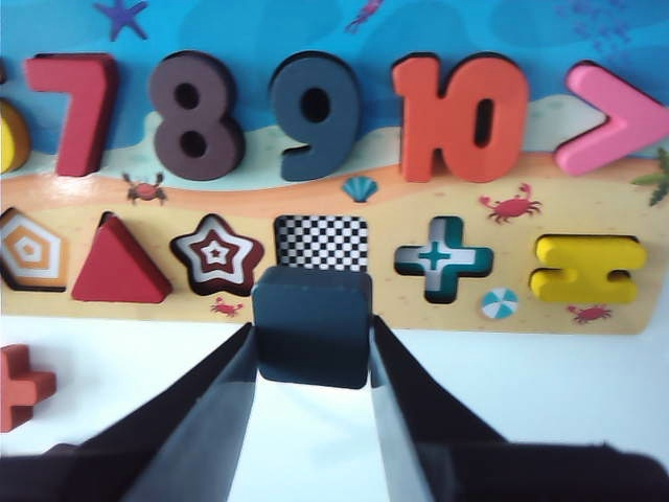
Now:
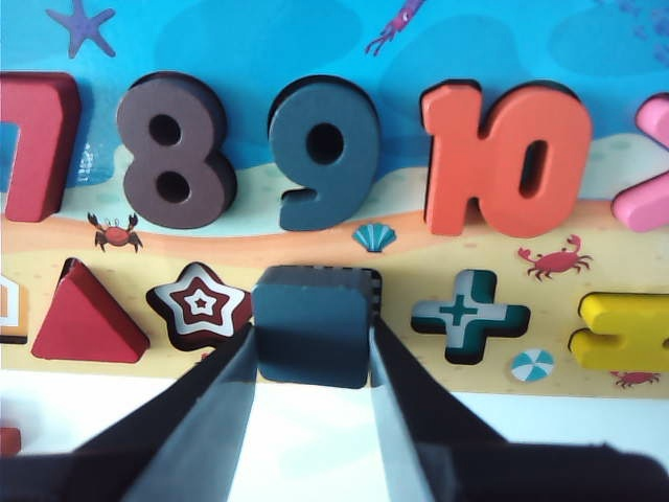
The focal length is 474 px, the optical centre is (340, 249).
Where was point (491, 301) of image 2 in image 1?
[461, 245]
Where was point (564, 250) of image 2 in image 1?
[518, 197]
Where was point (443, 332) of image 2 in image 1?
[422, 274]
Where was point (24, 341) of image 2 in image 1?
[63, 289]
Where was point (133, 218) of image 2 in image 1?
[159, 175]
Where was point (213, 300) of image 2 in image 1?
[226, 250]
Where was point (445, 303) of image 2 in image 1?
[423, 250]
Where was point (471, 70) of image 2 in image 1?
[431, 45]
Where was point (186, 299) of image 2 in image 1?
[203, 250]
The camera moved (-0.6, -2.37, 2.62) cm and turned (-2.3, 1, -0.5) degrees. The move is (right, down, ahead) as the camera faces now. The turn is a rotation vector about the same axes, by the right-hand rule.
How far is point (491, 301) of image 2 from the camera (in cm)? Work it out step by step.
Same point in image 1: (461, 245)
Lens distortion: small
Without the rotation = (461, 245) rotated by (2.3, -1, 0.5) degrees = (452, 227)
Parallax in y = 227 - 301 = -74 px
Pixels from centre = 227 - 249 = -22 px
Depth = (focal length * move down - pixels from centre * move ahead) / parallax = (474 * (-2.37) - (-22) * 2.62) / (-74) = (-1123.38 - (-57.64)) / (-74) = -1065.74 / (-74) = 14.4 cm
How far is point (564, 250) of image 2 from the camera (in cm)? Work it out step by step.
Same point in image 1: (518, 197)
Lens distortion: small
Without the rotation = (518, 197) rotated by (2.3, -1, 0.5) degrees = (510, 180)
Parallax in y = 180 - 250 = -70 px
Pixels from centre = 180 - 249 = -69 px
Depth = (focal length * move down - pixels from centre * move ahead) / parallax = (474 * (-2.37) - (-69) * 2.62) / (-70) = (-1123.38 - (-180.78)) / (-70) = -942.6 / (-70) = 13.5 cm
